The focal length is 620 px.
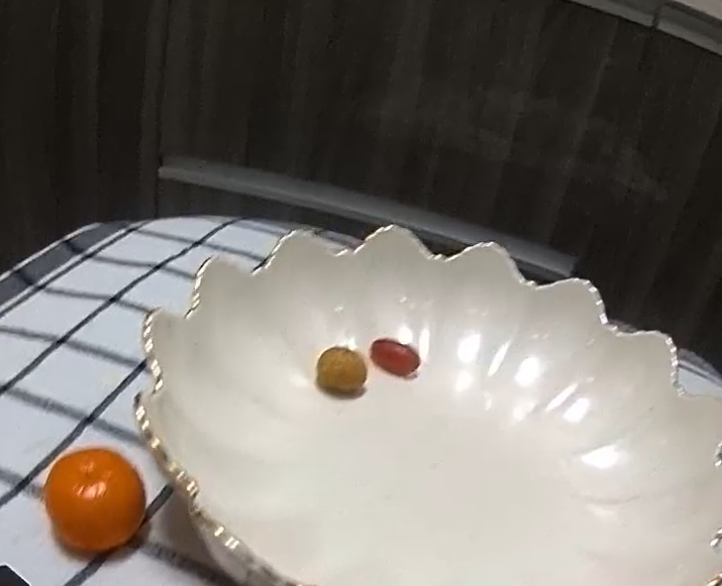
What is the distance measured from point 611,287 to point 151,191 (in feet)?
2.140

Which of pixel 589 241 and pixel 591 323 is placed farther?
pixel 589 241

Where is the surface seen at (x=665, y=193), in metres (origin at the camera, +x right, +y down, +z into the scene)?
(0.354, -0.136, 0.675)

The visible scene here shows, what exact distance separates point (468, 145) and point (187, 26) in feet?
1.319

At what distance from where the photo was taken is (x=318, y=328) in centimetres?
36.5

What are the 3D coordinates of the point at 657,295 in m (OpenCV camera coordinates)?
(0.371, -0.013, 0.728)

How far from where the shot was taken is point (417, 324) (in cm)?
38.3

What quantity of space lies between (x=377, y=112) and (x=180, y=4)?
0.310 metres

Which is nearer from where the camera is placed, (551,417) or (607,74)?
(551,417)

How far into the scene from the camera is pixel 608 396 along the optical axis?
335 millimetres

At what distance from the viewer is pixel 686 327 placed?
72.9cm

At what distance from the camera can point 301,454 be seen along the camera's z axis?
29.3cm

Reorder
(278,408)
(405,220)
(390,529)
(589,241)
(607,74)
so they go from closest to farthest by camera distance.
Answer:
(390,529)
(278,408)
(607,74)
(589,241)
(405,220)

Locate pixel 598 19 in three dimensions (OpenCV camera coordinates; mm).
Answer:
(255, -324, 622)

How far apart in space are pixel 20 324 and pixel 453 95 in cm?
53.9

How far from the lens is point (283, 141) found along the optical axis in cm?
80.4

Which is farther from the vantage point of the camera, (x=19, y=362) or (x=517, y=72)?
(x=517, y=72)

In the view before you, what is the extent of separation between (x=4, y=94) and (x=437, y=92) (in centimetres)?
70.3

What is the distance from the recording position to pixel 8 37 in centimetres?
84.0

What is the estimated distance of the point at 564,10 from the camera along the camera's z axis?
630 millimetres

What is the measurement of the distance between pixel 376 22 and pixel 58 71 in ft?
1.625

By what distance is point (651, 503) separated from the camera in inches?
10.56

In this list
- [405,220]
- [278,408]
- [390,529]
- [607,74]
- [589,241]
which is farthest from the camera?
[405,220]
